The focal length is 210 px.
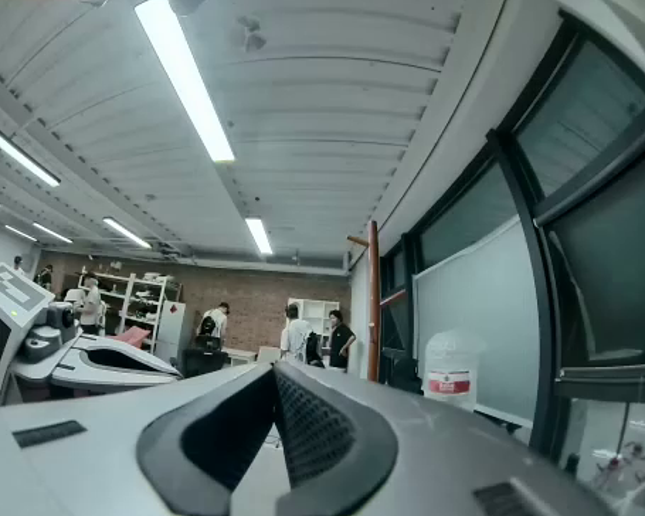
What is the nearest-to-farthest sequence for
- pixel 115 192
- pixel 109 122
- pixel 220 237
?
pixel 109 122, pixel 115 192, pixel 220 237

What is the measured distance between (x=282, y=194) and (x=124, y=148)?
1958 millimetres

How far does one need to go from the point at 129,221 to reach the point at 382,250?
4.61m

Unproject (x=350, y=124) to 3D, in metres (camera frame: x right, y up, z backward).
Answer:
(0.270, 1.100, -1.628)

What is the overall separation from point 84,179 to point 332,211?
3443mm

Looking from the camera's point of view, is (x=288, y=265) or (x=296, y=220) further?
(x=288, y=265)

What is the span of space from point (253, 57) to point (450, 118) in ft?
4.59

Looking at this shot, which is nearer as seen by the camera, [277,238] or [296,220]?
[296,220]

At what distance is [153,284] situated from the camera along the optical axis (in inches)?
142.70

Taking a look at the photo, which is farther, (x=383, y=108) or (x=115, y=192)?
(x=115, y=192)

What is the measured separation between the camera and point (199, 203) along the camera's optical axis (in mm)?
2692

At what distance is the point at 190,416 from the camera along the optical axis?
5.0 cm

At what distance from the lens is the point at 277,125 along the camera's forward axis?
160.4cm

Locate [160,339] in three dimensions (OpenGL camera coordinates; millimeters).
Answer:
(-3081, -1644, -3264)

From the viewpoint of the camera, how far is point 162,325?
3.37 meters

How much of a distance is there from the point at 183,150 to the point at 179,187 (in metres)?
0.75

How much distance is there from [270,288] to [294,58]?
4.02m

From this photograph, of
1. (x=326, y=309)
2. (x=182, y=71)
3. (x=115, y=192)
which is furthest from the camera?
(x=326, y=309)

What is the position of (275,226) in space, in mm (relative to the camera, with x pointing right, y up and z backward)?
(-752, 524, -3396)

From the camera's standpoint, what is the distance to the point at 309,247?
4.24 meters

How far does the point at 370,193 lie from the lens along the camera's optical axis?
2.55 meters

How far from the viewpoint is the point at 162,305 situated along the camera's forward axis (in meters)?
3.50

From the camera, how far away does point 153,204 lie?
8.650 feet
